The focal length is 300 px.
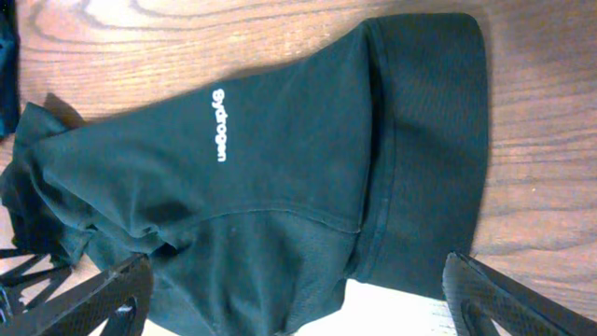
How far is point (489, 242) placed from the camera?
20.3 cm

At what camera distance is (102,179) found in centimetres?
33.0

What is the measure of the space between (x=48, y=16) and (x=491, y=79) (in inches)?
20.25

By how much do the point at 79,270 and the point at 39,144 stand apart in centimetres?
17.5

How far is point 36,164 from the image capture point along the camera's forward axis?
375mm

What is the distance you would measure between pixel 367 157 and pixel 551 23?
5.29 inches

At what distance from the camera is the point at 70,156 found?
353mm

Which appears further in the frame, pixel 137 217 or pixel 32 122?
pixel 32 122

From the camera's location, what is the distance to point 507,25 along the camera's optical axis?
0.621ft

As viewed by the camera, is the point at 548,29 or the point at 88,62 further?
the point at 88,62

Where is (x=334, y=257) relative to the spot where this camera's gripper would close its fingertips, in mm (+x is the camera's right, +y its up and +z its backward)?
(29, -33, -132)

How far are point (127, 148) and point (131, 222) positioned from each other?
0.08 meters

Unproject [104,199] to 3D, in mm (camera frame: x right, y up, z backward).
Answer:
(-206, -35, -323)

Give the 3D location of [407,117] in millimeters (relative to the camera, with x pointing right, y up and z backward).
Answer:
(76, 34, -207)

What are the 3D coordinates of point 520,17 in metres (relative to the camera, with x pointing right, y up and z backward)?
(0.140, 0.093, -0.186)

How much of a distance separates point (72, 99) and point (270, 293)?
0.36 metres

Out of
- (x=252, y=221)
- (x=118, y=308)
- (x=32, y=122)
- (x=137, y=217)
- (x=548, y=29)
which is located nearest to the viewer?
(x=118, y=308)

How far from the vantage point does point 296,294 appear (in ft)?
0.81

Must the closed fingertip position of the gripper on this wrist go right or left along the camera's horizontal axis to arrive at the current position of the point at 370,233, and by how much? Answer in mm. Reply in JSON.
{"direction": "right", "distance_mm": 54}

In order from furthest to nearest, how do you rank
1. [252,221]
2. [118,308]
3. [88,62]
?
[88,62], [252,221], [118,308]

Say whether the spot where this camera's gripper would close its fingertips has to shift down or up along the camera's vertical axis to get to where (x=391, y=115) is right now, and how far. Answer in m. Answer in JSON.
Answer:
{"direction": "up", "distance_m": 0.070}

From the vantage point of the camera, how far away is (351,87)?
213 millimetres

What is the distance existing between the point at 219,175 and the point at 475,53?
21.9 cm

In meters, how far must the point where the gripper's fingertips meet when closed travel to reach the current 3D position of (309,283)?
0.16

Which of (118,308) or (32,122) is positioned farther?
(32,122)

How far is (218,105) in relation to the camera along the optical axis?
0.27 m

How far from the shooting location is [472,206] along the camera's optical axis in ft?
0.67
